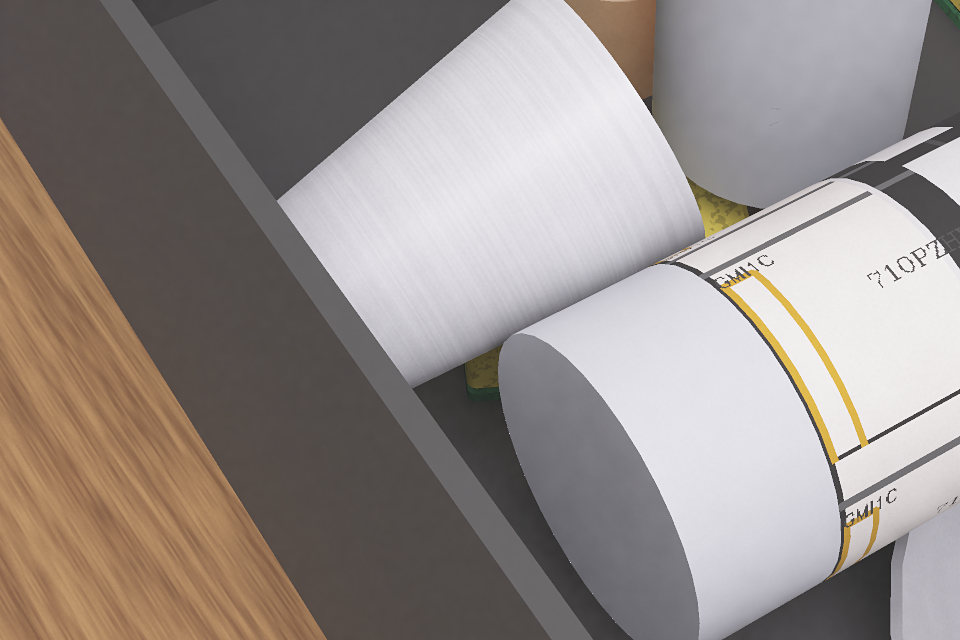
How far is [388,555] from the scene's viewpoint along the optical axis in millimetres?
425

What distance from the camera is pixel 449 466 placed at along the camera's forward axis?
1.196 ft

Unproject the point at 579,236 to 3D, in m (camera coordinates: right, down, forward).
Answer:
(0.024, -0.020, 0.457)

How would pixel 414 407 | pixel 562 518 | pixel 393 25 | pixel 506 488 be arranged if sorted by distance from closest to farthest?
pixel 414 407
pixel 562 518
pixel 506 488
pixel 393 25

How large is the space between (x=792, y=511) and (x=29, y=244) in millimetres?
299

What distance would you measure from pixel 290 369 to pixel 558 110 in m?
0.089

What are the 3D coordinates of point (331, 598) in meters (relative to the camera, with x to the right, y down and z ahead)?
(-0.039, 0.074, 0.501)

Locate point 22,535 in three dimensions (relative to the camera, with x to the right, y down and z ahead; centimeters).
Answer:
(-13.4, 6.3, 55.2)

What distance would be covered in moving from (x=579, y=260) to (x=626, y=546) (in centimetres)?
7.0

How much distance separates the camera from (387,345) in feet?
1.505

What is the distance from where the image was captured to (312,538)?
0.490 m

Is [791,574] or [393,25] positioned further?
[393,25]

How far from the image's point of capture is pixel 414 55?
670 mm

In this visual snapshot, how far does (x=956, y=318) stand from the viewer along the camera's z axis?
0.439 m

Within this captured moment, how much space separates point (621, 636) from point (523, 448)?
75 millimetres

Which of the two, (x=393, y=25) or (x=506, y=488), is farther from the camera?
(x=393, y=25)

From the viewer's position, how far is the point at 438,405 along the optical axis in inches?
22.72

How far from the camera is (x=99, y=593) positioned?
1.772 feet

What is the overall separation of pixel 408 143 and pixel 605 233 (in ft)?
0.172

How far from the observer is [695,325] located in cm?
43.2

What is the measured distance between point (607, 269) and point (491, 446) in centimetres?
11.6

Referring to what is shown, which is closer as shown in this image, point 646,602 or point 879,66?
point 646,602

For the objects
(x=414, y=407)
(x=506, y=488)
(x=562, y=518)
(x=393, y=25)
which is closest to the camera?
(x=414, y=407)
